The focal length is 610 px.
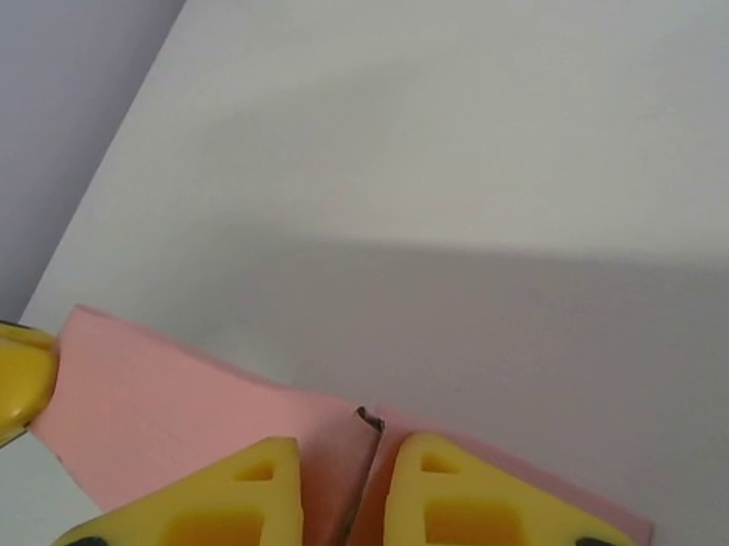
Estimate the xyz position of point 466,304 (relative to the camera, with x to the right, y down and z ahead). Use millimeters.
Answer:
(36, 11, 220)

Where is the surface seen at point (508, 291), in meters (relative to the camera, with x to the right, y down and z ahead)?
(0.049, 0.006, 0.210)

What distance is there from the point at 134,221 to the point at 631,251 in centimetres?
40.3

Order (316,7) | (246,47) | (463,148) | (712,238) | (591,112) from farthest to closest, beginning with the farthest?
(246,47) > (316,7) > (463,148) > (591,112) > (712,238)

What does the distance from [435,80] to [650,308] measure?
16.0 cm

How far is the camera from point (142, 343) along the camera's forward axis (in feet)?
0.49

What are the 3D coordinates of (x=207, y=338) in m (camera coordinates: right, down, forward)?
(-0.086, 0.035, 0.330)

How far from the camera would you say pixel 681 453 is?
0.15 m

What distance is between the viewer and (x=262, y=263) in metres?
0.32

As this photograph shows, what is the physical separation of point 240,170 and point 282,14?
0.481 ft

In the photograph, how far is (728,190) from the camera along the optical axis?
0.17m

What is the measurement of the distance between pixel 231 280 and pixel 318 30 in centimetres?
18.4

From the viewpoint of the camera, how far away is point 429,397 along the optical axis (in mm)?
214

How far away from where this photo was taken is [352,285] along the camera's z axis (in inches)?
10.49

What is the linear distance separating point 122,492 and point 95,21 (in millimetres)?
654

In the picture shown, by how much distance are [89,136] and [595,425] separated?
25.67 inches

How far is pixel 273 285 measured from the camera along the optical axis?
30.8cm

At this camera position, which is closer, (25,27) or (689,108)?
(689,108)

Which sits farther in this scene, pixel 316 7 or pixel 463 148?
pixel 316 7

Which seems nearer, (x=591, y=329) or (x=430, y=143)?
(x=591, y=329)

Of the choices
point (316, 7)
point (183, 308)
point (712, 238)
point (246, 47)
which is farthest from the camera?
point (246, 47)

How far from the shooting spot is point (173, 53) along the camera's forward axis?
2.036 ft

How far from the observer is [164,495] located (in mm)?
75
